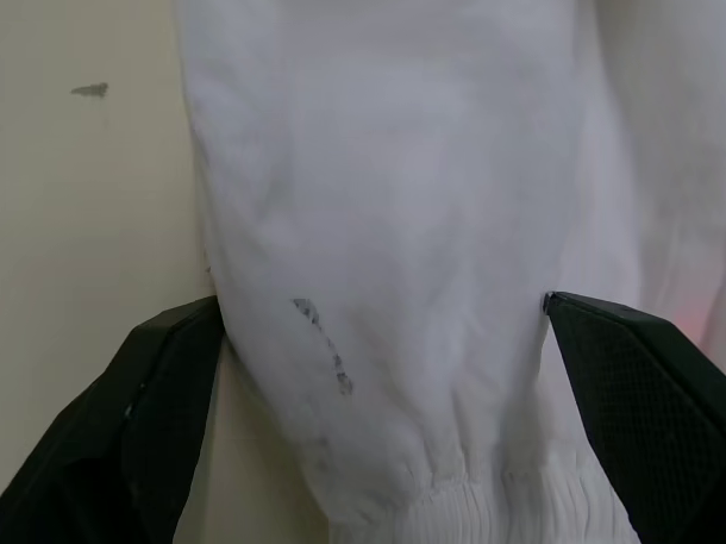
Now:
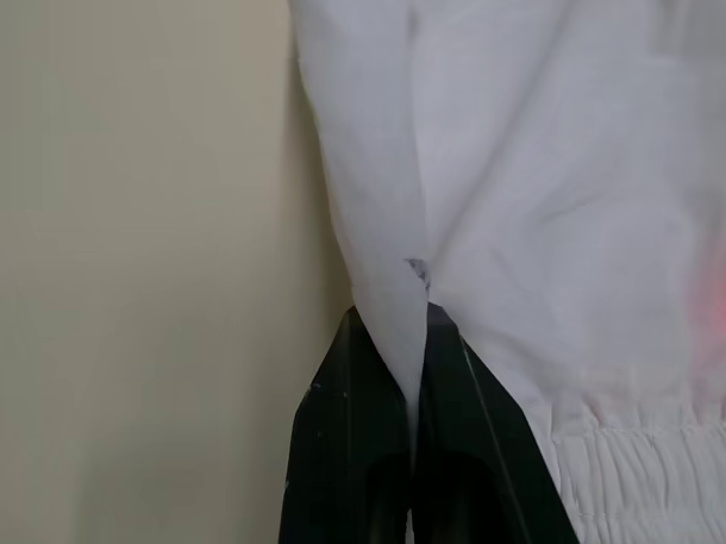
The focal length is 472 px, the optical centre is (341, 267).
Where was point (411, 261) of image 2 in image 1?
moved
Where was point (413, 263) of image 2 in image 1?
moved
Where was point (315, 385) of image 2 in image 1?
on the gripper
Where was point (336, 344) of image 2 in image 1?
on the gripper
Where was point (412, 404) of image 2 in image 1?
moved
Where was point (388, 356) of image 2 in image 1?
moved
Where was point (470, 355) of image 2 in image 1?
on the gripper
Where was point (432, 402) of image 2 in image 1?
on the gripper
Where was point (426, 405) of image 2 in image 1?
on the gripper
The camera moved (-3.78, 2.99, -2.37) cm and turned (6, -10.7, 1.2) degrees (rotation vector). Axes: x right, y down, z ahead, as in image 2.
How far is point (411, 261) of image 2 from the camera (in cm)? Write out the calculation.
Same point in image 1: it moved, so can't triangulate
Depth ~ 7.1 cm
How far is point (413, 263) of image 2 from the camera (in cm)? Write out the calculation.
Same point in image 1: it moved, so can't triangulate
Depth ~ 7.1 cm
